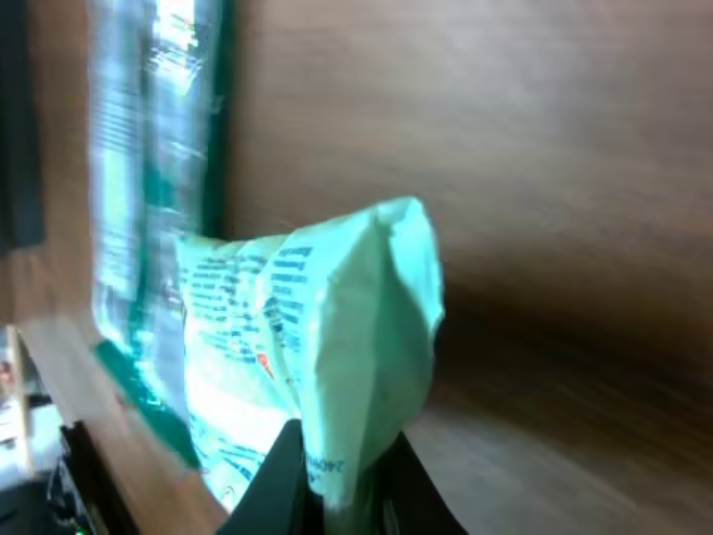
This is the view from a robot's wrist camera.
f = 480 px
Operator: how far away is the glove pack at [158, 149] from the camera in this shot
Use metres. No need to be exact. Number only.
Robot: 0.23
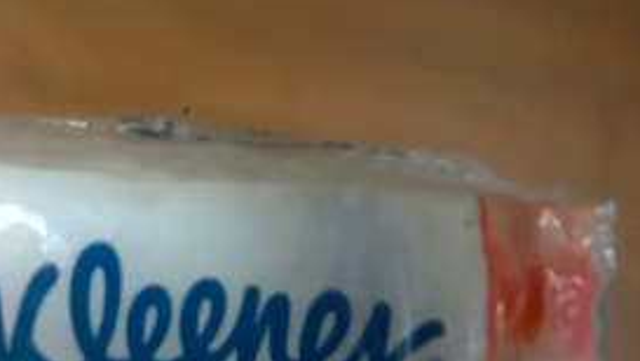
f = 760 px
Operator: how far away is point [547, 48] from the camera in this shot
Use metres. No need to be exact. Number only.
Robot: 0.49
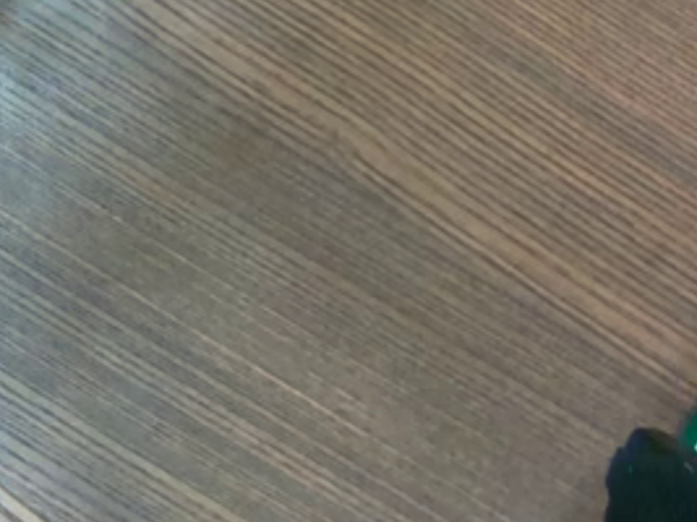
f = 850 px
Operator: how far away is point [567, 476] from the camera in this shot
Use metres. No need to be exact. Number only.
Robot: 0.24
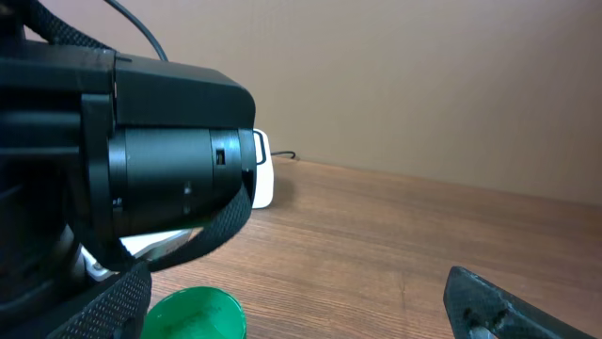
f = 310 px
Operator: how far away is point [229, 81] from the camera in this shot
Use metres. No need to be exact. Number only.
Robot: 0.13
